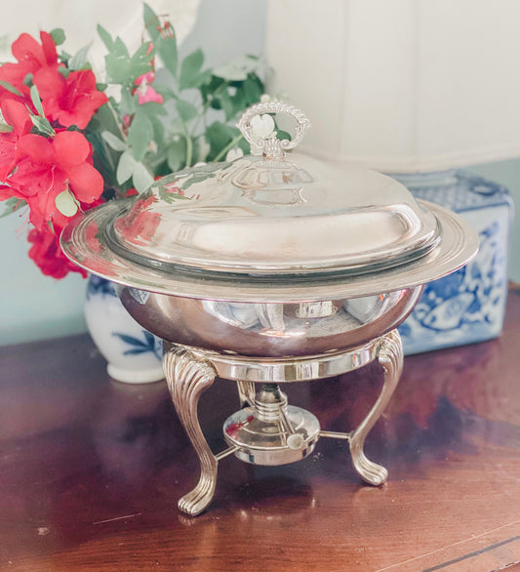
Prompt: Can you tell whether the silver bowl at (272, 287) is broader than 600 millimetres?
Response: no

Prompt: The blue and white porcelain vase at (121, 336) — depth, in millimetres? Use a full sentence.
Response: The depth of the blue and white porcelain vase at (121, 336) is 1070 millimetres.

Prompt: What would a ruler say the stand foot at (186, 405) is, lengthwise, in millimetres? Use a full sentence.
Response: In the real world, the longest dimension of the stand foot at (186, 405) is about 136 millimetres.

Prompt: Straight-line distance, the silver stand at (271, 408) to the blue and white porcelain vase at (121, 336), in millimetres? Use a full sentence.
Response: The vector from the silver stand at (271, 408) to the blue and white porcelain vase at (121, 336) has a length of 209 millimetres.

